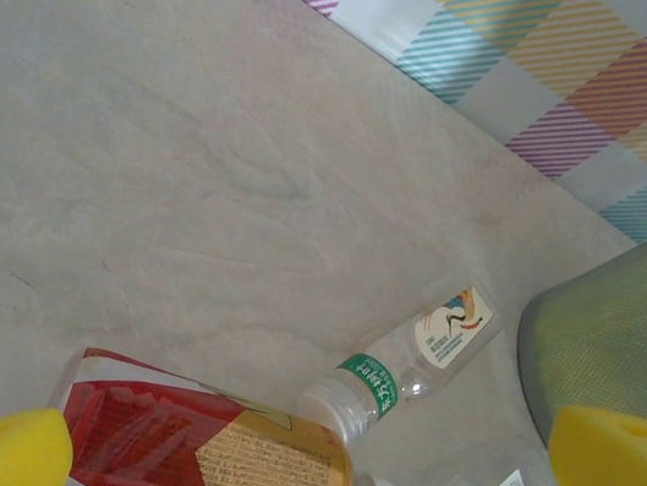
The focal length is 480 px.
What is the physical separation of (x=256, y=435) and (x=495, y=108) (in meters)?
0.482

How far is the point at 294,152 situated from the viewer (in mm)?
398

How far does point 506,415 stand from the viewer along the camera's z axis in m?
0.390

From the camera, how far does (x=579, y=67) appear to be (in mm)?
509

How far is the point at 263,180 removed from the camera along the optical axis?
0.368 m

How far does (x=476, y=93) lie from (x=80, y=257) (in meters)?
0.457

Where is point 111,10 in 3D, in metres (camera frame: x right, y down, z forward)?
(-0.163, -0.179, 0.364)

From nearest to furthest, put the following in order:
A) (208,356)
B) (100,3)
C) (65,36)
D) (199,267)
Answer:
(208,356)
(199,267)
(65,36)
(100,3)

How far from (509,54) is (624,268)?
0.839 feet

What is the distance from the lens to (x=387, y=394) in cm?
28.1

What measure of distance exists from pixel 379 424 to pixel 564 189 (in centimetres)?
44.0

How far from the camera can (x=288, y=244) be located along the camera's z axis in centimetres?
35.2

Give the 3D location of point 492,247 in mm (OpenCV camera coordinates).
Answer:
(167, 5, 481)

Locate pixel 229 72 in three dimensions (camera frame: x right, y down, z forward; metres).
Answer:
(-0.079, -0.142, 0.400)

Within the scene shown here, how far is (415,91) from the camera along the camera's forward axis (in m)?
0.535

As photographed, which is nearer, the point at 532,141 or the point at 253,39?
the point at 253,39

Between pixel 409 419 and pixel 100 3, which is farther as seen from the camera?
pixel 100 3

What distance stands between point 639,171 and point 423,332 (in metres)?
0.453

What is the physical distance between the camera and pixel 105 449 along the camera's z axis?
0.181 metres

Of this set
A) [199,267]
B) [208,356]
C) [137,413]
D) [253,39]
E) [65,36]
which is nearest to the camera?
[137,413]

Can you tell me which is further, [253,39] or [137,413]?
[253,39]

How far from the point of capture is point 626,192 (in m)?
0.617

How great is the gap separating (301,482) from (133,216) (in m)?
0.187
